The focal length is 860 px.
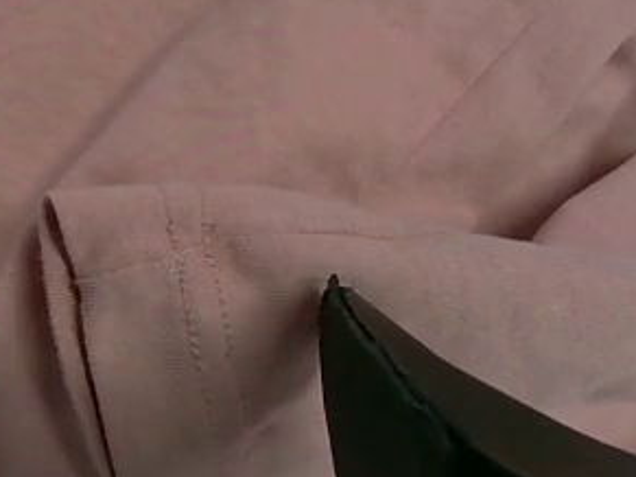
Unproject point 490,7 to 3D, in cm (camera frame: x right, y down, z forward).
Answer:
(4.0, -5.4, 20.6)

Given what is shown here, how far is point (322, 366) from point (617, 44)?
12.0cm

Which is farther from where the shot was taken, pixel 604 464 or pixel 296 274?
pixel 296 274

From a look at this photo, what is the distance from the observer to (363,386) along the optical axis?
11.9 cm

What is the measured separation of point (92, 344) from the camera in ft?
0.481

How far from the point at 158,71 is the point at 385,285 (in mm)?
62

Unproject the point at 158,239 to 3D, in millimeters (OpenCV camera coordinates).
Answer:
(-29, 0, 150)

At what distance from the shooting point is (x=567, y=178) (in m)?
0.220

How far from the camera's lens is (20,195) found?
0.163 meters

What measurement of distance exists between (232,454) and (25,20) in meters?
0.095

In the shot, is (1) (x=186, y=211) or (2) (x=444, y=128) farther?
(2) (x=444, y=128)

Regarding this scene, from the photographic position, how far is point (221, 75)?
0.177 metres

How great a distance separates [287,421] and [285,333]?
0.020m

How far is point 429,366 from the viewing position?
10.9 cm

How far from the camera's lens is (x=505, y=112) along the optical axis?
0.684 feet

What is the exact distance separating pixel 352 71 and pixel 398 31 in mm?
15

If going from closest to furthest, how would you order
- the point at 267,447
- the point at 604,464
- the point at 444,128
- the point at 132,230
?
the point at 604,464 → the point at 132,230 → the point at 267,447 → the point at 444,128

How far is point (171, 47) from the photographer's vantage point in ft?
0.581

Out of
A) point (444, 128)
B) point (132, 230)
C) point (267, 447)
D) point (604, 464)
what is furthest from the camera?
point (444, 128)

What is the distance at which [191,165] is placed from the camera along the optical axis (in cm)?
17.3

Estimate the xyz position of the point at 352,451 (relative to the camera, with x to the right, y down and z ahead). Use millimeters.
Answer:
(5, 31, 128)

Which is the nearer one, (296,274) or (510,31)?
(296,274)

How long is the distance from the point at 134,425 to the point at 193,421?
0.037 feet
